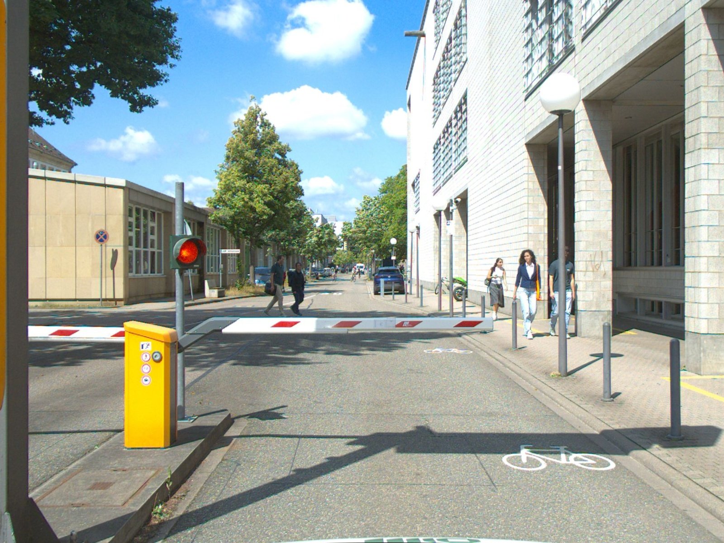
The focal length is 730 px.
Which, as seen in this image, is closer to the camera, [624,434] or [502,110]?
[624,434]

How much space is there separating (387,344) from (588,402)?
654cm

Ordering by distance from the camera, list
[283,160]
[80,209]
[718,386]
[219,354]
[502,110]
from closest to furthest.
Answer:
[718,386] < [219,354] < [502,110] < [80,209] < [283,160]

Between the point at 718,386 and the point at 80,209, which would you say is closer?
the point at 718,386

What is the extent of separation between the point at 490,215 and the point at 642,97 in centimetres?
1152

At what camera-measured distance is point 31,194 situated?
3080 cm

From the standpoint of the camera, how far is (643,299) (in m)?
18.7

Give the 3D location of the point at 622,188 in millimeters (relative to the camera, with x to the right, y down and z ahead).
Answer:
(7384, -2236, 20454)

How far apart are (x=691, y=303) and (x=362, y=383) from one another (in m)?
4.78

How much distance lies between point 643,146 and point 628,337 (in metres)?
6.45

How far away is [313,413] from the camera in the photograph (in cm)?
765

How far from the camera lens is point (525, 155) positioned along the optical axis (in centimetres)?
2056

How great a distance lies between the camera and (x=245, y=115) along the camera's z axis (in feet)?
152

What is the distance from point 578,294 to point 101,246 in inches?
860

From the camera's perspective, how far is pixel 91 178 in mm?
30793

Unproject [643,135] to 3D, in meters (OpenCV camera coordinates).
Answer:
(7.32, -3.37, 18.76)

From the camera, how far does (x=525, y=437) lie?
6630 millimetres

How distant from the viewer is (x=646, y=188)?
1958cm

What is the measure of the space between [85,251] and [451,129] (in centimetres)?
1925

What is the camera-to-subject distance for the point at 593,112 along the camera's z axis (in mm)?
15136

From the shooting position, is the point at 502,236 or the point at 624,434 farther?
the point at 502,236

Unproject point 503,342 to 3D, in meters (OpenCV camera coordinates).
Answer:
(2.78, 1.34, 14.28)

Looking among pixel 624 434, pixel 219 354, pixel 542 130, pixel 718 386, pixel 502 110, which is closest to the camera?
pixel 624 434
